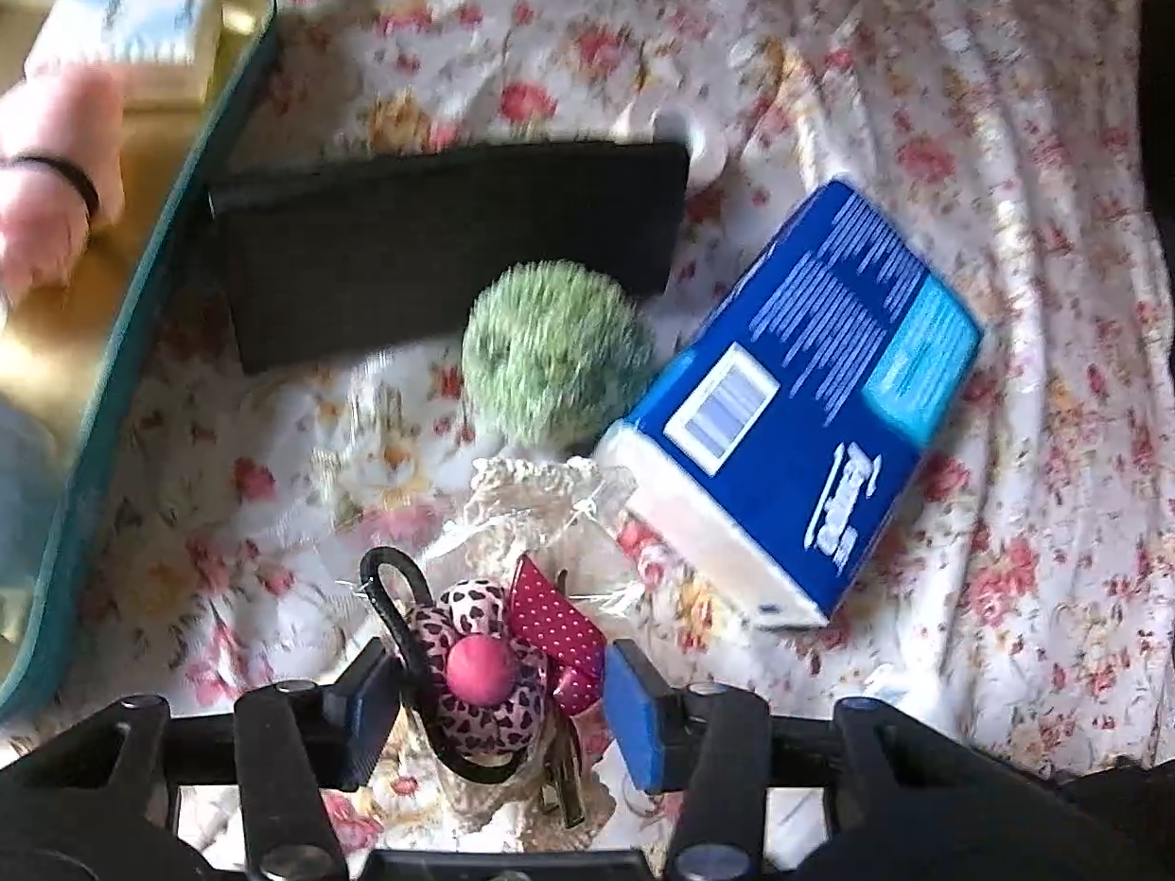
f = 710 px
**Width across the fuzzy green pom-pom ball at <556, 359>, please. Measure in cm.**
5.9 cm

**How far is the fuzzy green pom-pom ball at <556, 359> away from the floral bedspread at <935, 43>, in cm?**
45.9 cm

